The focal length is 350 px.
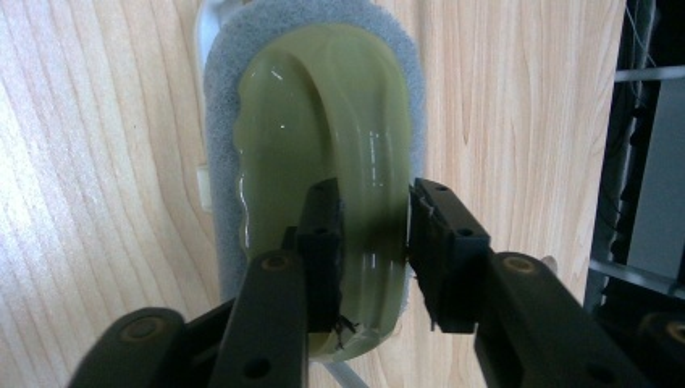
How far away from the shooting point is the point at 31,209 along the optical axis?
0.117 meters

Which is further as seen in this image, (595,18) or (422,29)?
(595,18)

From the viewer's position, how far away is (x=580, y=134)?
29.3 centimetres

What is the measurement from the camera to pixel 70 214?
12.3 centimetres

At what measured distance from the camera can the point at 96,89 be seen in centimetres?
11.9

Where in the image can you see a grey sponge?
[396, 65]

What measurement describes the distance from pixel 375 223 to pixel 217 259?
0.078 meters

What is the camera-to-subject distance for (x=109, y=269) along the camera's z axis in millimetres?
133

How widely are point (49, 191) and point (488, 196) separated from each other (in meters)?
0.240

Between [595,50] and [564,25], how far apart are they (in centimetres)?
5.1

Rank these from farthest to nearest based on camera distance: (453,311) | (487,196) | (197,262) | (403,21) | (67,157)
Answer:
1. (487,196)
2. (403,21)
3. (197,262)
4. (67,157)
5. (453,311)

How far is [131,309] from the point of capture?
0.461ft

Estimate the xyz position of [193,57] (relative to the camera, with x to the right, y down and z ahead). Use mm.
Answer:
(-56, -51, 132)

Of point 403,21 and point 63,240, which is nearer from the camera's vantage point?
point 63,240

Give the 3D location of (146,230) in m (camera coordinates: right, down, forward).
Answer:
(-0.077, 0.014, 0.137)

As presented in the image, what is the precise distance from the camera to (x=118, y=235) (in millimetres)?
132

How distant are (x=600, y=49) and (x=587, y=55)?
19mm

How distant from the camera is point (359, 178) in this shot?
0.298 ft
